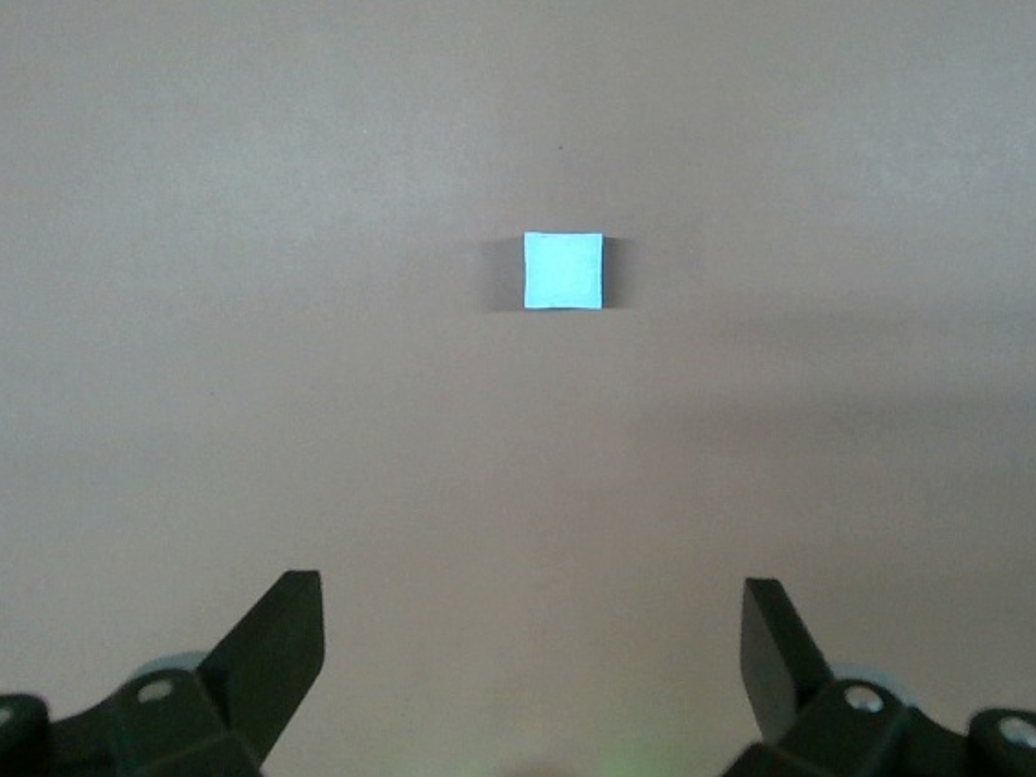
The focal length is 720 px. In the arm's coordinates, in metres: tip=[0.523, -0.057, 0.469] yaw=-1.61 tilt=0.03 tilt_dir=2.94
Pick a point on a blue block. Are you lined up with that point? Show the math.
Blue block: pixel (562, 262)
Where the gripper would land: (569, 356)
Offset right in the picture ≈ -0.003 m
Offset up in the picture ≈ 0.083 m
Picture right, in the arm's axes = (cos(yaw), sin(yaw)) = (cos(-1.61), sin(-1.61)) = (-0.039, -0.999)
Picture up, in the arm's axes = (-sin(yaw), cos(yaw)) = (0.999, -0.039)
Move = offset right × picture right + offset up × picture up = -0.003 × (-0.039, -0.999) + 0.083 × (0.999, -0.039) = (0.083, 0.000) m
New position = tip + move = (0.523, -0.057) + (0.083, 0.000) = (0.606, -0.057) m
Distance to move = √(0.083² + 0.000²) = 0.083 m
Lined up (within 0.02 m)? 0.083 ≥ 0.02, so no
